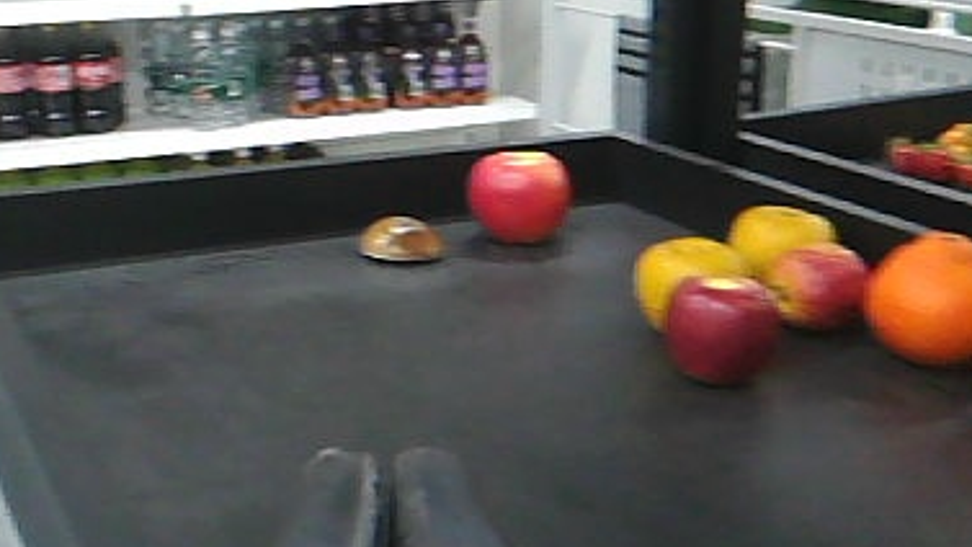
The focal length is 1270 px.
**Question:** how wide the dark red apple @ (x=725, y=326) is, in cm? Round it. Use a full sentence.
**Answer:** For the dark red apple @ (x=725, y=326), the width is 8 cm.

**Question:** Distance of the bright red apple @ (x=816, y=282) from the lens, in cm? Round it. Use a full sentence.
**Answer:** The camera sees the bright red apple @ (x=816, y=282) at a depth of 98 cm.

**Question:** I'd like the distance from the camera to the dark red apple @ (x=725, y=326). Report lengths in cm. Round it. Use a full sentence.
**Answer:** The z-distance from the camera to the dark red apple @ (x=725, y=326) is 87 cm.

